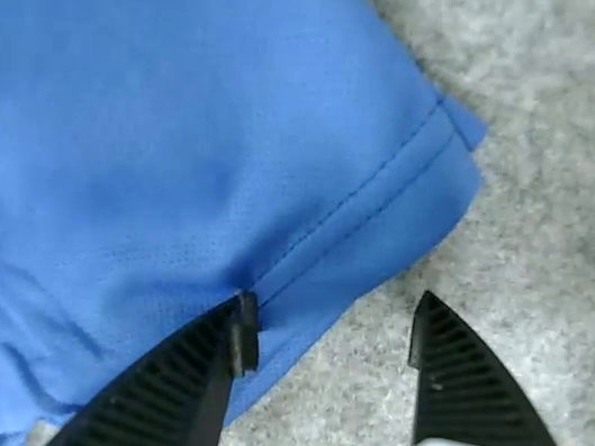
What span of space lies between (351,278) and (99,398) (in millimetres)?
66

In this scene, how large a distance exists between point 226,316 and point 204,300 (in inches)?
0.60

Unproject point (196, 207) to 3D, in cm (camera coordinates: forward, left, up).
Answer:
(13.1, 2.6, 0.4)

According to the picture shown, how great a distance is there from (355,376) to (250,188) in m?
0.059

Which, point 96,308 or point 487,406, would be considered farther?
point 96,308

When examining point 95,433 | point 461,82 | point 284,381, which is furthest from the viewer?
point 284,381

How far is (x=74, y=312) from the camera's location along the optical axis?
0.445 feet

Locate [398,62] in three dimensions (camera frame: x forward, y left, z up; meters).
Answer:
(0.113, -0.022, 0.035)

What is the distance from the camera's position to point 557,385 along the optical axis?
141mm

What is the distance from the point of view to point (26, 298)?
135 mm

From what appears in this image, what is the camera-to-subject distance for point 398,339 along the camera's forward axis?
13.6 cm

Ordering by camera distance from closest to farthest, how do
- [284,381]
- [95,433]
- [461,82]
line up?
[95,433] → [461,82] → [284,381]

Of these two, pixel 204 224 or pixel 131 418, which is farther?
pixel 204 224

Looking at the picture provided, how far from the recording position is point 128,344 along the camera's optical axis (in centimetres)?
13.7

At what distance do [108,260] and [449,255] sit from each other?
0.088 m

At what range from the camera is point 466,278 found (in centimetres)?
13.0

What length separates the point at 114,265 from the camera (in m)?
0.135

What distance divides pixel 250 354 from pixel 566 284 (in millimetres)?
79

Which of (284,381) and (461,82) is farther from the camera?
(284,381)

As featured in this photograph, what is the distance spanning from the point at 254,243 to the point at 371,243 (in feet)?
0.097

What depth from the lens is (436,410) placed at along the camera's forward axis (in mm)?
89

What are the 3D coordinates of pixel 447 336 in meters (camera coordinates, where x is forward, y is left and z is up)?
(0.109, -0.031, -0.024)

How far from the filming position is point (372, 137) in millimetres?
118
